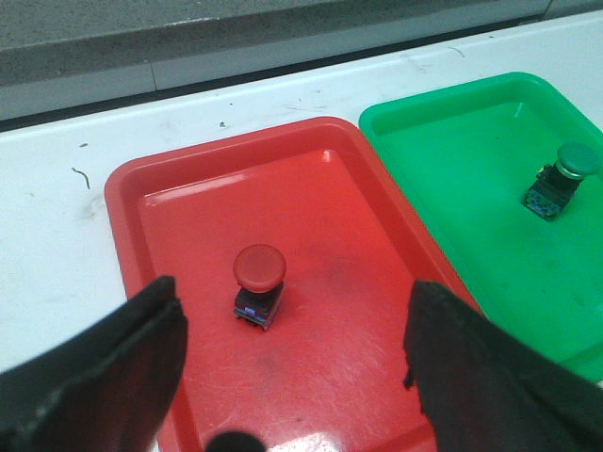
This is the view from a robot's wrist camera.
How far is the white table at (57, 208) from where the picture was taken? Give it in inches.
Roughly 17.3in.
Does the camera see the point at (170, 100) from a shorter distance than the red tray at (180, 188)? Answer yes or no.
no
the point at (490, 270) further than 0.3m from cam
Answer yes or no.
yes
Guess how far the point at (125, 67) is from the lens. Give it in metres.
It's 0.496m away.
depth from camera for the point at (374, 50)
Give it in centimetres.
I'd estimate 61.9cm.
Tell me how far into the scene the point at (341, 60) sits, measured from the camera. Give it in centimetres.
Its depth is about 61.1cm.
